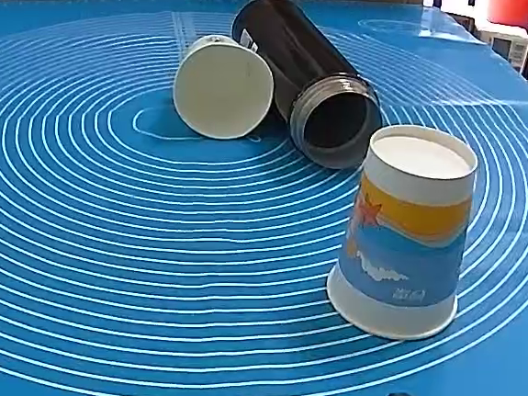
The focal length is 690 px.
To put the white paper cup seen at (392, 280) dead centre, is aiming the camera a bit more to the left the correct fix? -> no
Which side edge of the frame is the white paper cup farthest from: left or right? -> left
